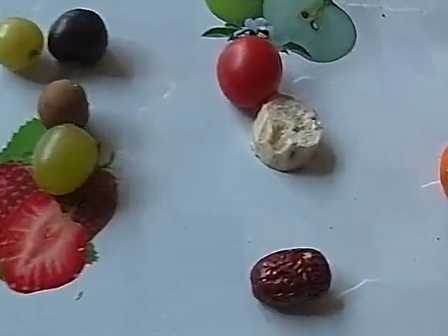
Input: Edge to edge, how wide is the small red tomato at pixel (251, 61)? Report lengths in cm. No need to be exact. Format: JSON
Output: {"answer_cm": 3}
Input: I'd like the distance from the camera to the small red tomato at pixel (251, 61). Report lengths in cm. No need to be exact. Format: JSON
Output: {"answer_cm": 21}
